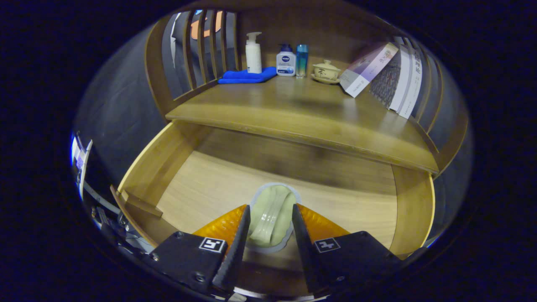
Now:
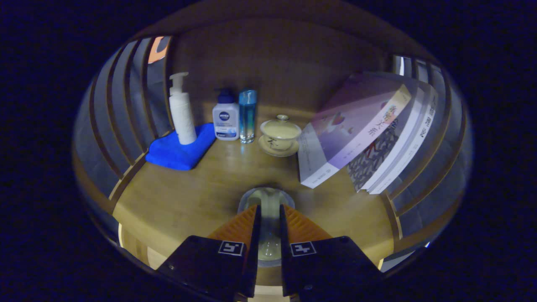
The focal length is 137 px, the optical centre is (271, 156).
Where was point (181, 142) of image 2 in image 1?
[250, 72]
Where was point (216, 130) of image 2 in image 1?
[278, 68]
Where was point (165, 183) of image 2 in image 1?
[238, 88]
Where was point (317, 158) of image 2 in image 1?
[353, 78]
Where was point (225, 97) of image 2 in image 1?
[286, 48]
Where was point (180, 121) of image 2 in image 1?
[253, 58]
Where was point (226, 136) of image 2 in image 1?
[285, 73]
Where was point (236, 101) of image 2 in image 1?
[294, 51]
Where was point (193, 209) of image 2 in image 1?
[266, 95]
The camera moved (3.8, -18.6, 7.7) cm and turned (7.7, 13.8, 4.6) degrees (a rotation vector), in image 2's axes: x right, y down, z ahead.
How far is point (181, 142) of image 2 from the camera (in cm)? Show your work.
Same point in image 1: (250, 72)
Lens distortion: too large to triangulate
Depth ~ 25.3 cm
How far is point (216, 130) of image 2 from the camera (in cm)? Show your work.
Same point in image 1: (278, 68)
Lens distortion: too large to triangulate
Depth ~ 28.7 cm
